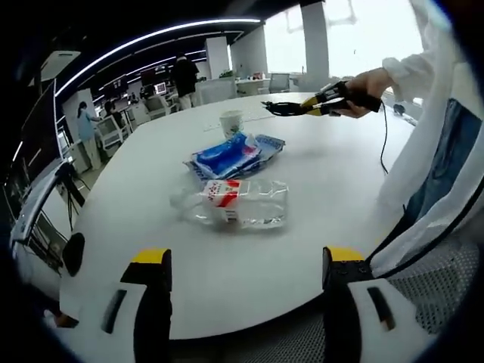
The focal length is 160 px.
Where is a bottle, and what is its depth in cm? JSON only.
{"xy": [244, 203], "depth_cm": 19.4}
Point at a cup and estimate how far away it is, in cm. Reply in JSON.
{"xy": [231, 119], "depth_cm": 38.6}
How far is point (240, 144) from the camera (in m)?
0.339
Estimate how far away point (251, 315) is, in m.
0.122
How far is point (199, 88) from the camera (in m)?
1.498
